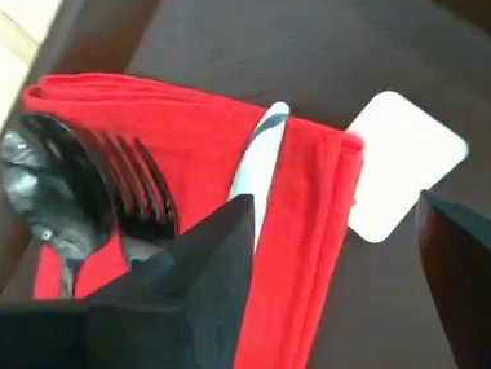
1. If the small white card at (x=398, y=167) tows the spoon at (x=48, y=183) behind it, which way is the pair heading in the image, left or right?
Right.
2. Cutting a strip off one side of this photo to lose the small white card at (x=398, y=167) but keep the spoon at (x=48, y=183), which side should I cut, left or right?
Right.
